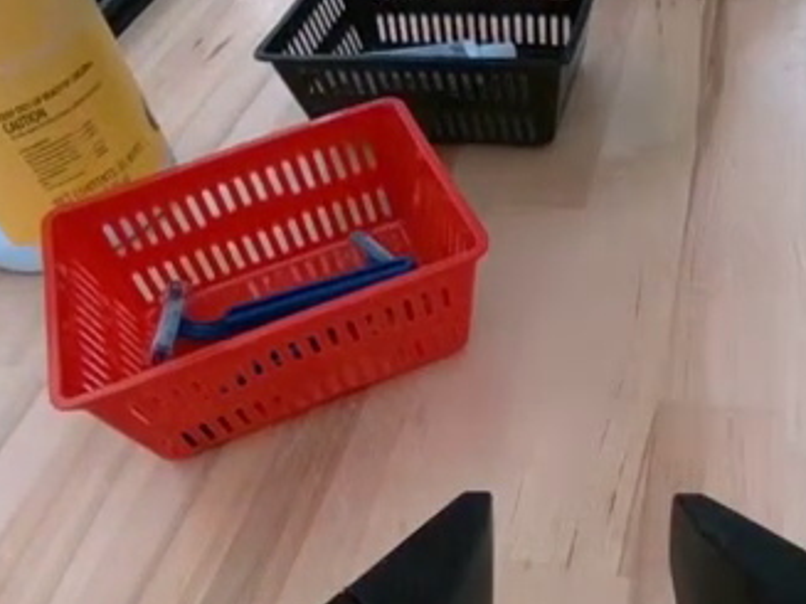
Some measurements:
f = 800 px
Judging by the image, how wide do you think the red bin near <114, 351> is?
[A] 249 millimetres
[B] 411 millimetres
[C] 151 millimetres
[C] 151 millimetres
